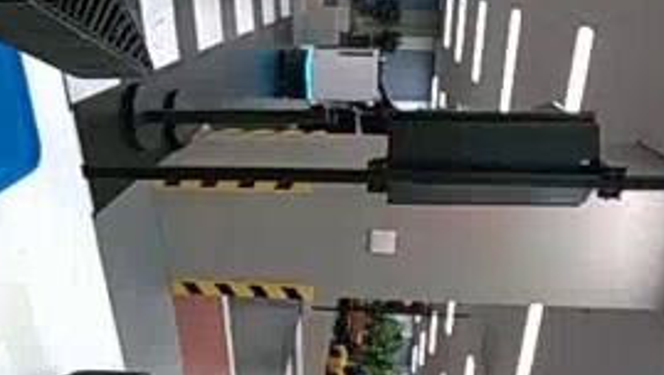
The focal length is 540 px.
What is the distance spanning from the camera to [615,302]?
2704 millimetres

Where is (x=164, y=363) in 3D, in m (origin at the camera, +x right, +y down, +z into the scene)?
(-0.936, 0.988, 2.936)

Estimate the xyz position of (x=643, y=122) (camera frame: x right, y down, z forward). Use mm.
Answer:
(1896, -398, 3229)

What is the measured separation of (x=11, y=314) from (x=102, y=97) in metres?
1.86

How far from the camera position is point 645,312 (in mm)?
2989

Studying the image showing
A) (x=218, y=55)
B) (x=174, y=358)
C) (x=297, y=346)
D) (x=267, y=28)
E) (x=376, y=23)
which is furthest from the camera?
(x=376, y=23)

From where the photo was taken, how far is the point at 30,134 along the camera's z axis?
0.50m

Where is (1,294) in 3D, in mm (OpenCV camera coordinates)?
(-352, 115, 566)

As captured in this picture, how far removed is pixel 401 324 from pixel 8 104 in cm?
1137.3

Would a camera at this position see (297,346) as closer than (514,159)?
No

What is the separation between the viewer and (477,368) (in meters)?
7.46

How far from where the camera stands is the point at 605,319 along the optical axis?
11.554 ft

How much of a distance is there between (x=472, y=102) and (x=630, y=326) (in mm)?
5903

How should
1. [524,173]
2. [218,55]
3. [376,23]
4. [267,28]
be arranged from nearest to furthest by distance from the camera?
[524,173], [218,55], [267,28], [376,23]

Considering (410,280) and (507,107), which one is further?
(507,107)

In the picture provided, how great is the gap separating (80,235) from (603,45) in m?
4.09

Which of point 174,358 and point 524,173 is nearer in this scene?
point 524,173

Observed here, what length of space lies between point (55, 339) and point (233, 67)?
370.7 centimetres

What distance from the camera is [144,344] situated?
8.761 ft

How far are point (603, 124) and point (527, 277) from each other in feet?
5.52

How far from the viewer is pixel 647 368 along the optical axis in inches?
114.81

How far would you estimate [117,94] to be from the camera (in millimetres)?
2393

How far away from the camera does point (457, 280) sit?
275.9cm
